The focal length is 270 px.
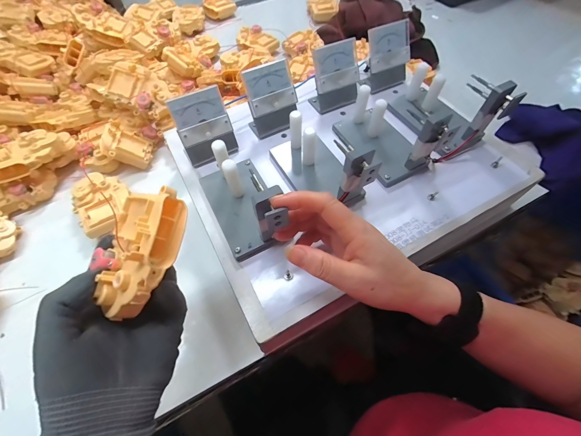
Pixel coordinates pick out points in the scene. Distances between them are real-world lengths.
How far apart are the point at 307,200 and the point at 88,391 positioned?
194 millimetres

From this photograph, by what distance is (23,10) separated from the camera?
0.551 metres

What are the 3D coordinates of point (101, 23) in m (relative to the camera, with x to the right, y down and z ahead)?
(-0.369, -0.379, 0.537)

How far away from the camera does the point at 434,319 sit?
0.243 meters

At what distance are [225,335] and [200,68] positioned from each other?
0.480 metres

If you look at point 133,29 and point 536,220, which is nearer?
point 133,29

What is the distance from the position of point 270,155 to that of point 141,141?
0.233m

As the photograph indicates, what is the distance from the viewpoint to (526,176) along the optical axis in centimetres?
34.4

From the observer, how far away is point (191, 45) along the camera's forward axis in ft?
1.959

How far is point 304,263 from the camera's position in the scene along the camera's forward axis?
0.740 feet

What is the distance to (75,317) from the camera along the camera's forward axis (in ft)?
0.609

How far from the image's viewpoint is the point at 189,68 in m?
0.509

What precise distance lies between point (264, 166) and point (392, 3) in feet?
1.855

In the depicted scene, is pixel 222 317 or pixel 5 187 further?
pixel 5 187

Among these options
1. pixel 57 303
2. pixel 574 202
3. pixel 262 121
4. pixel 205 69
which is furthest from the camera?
pixel 574 202

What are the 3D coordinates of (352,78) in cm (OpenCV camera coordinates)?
(8.9, -20.0, 39.5)

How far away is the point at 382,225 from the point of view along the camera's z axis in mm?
311

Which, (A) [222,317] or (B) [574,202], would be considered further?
(B) [574,202]

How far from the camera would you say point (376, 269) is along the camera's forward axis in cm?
22.1

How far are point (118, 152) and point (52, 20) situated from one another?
1.342 feet

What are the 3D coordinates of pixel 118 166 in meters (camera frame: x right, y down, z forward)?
(-0.274, -0.081, 0.437)

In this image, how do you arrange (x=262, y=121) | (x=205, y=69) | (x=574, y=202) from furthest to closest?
(x=574, y=202)
(x=205, y=69)
(x=262, y=121)

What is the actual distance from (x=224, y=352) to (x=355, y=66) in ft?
1.349
